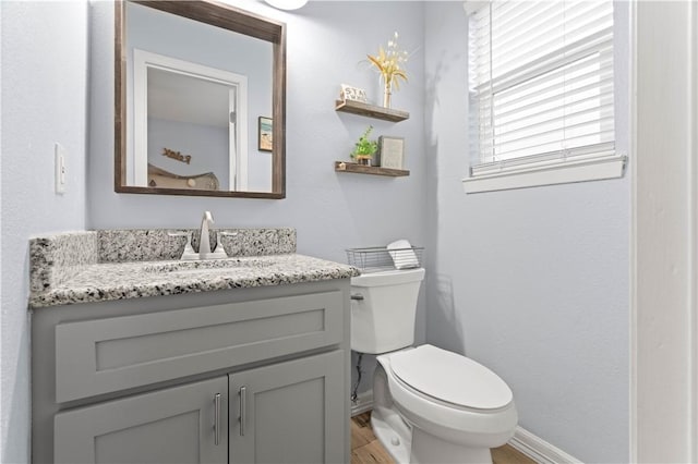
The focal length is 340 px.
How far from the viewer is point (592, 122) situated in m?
1.25

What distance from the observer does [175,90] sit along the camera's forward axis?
4.35ft

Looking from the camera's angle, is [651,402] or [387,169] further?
[387,169]

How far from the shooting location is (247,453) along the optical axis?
886 millimetres

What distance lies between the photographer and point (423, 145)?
1993 millimetres

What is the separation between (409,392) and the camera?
1171 millimetres

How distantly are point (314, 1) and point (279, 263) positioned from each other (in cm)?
128

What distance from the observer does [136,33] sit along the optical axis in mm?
1264

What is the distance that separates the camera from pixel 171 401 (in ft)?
2.62

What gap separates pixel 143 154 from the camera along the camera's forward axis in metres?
1.27

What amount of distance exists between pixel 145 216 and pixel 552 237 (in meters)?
1.61

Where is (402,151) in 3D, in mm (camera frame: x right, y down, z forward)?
(292, -434, 1815)

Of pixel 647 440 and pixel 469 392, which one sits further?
pixel 469 392

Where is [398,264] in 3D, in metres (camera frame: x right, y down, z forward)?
(0.25, 0.16, 1.69)

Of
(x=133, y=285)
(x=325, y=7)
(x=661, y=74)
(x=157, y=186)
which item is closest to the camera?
(x=661, y=74)

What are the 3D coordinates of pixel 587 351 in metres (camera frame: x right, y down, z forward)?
(0.89, 0.45, 1.26)

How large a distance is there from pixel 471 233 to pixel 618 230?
63 centimetres

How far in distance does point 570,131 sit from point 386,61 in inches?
36.9

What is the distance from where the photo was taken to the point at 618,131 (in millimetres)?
1178

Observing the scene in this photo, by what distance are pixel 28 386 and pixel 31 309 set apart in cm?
15

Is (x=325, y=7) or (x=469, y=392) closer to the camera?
(x=469, y=392)

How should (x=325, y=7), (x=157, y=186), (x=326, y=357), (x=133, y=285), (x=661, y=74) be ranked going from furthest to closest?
(x=325, y=7)
(x=157, y=186)
(x=326, y=357)
(x=133, y=285)
(x=661, y=74)

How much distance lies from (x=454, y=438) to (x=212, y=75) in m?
1.63
